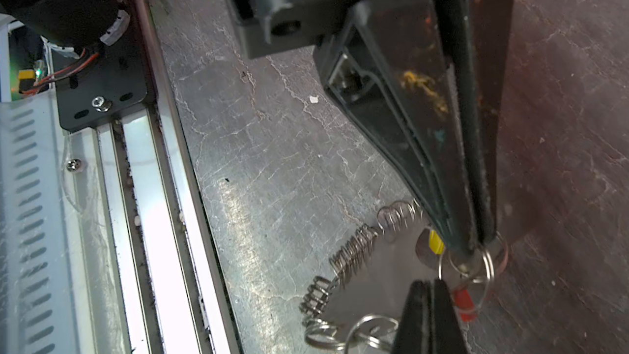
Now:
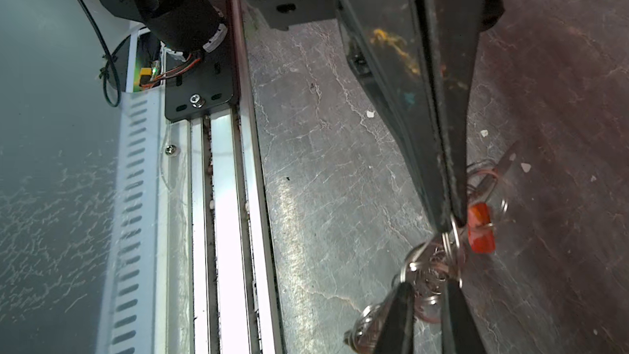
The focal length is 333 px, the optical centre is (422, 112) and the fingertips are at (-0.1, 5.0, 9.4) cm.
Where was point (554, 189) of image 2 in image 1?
[507, 155]
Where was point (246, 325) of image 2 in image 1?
[196, 344]
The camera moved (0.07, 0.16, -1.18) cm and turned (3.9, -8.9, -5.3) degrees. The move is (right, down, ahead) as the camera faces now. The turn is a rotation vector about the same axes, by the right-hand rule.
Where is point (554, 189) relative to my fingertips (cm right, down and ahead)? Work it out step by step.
In image 1: (507, 155)
Lens distortion: small
Without the rotation = (507, 155) rotated by (-3.9, 8.9, 5.3) degrees = (560, 192)
Shift in x = 560 − 554 = 6 px, too small to triangulate
Depth by eye ≈ 29.5 cm
Right of the camera ≈ 11.7 cm
Down from the camera ≈ 6.4 cm
Offset = (right, down, depth) − fingertips = (11.7, 6.4, 29.5) − (-0.1, 5.0, 9.4) = (11.8, 1.4, 20.1) cm
If I closed now, would that point be between the fingertips? no
